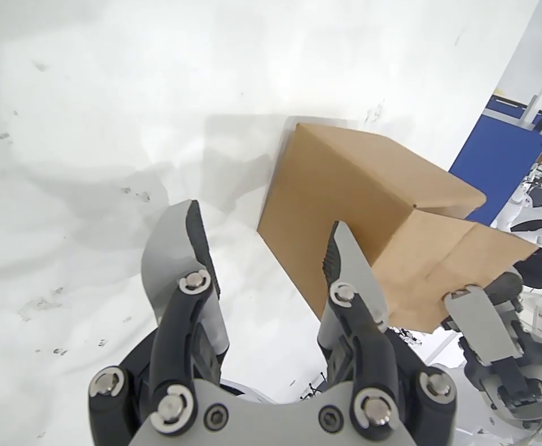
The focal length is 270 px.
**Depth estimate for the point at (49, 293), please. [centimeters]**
About 10.9 cm.

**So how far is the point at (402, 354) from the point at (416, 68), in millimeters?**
About 244 mm.

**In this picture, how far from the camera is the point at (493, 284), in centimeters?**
About 15.4 cm.

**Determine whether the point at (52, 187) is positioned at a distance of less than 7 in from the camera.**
Yes.

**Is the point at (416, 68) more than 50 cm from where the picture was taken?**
No.

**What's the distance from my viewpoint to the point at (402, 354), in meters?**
About 0.080 m.

